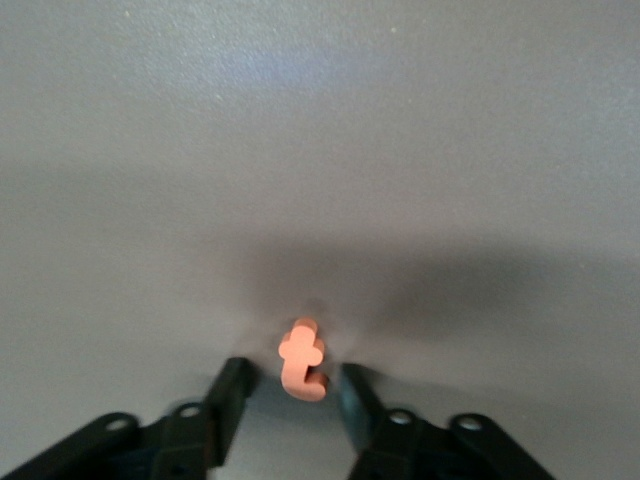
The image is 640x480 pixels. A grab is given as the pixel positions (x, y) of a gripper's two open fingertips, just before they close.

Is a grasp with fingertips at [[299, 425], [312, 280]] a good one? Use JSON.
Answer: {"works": true}

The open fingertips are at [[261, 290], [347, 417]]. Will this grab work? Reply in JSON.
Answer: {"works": false, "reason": "blocked"}

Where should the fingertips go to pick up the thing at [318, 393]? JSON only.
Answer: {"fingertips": [[256, 357], [353, 355]]}

